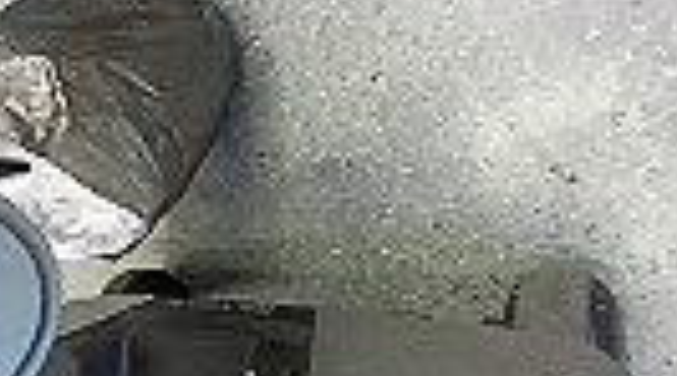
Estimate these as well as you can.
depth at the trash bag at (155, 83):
0.452 meters
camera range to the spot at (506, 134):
0.451 meters
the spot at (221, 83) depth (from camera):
0.513 meters
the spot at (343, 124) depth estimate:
0.547 meters
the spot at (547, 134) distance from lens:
0.432 meters
